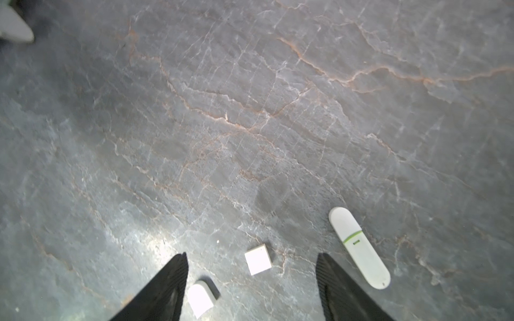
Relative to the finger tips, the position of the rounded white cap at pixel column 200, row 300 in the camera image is lower.
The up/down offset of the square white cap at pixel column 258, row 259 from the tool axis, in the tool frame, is 4 centimetres down.
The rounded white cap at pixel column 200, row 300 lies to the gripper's left.
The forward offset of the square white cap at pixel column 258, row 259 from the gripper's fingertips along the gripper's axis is 3 centimetres.
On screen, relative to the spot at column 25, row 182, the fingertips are lower.
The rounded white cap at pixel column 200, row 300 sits 14 centimetres from the camera.
